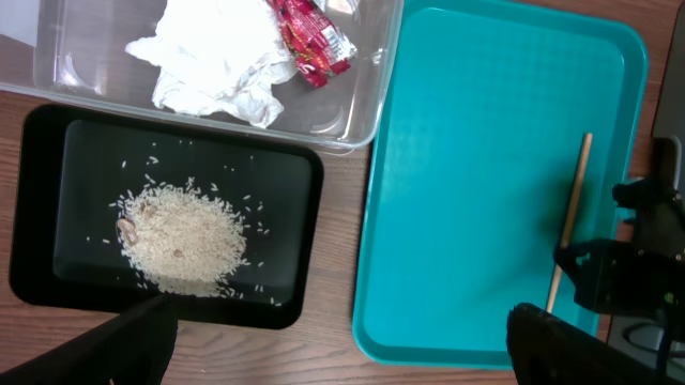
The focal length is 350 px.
### Please estimate how far the black tray at (43, 139) lies from the spot at pixel (319, 244).
0.286 m

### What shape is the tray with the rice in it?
It is a rectangle with rounded corners.

### the depth at the rice at (176, 235)?
0.366 m

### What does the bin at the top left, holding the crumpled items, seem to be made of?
It seems to be made of clear plastic.

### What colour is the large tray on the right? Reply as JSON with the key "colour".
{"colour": "teal"}

### please estimate depth for the white napkin at (214, 64)
0.332 m

### From the camera, how far is the black tray at (43, 139)?
0.325 m

